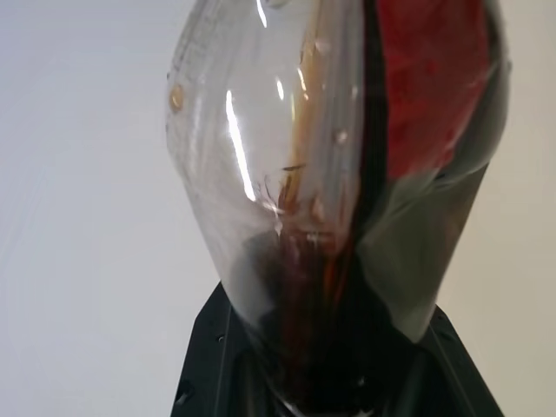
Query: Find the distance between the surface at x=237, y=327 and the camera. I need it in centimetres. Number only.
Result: 6.9
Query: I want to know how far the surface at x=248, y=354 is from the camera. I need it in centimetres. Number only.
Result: 6.4
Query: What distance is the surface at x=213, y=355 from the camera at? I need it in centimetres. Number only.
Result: 6.3
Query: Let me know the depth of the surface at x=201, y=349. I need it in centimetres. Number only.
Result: 6.5
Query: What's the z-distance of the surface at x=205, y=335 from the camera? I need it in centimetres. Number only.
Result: 6.8
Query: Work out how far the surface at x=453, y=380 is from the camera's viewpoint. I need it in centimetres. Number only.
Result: 6.2
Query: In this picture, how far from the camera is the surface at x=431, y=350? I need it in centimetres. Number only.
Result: 6.9
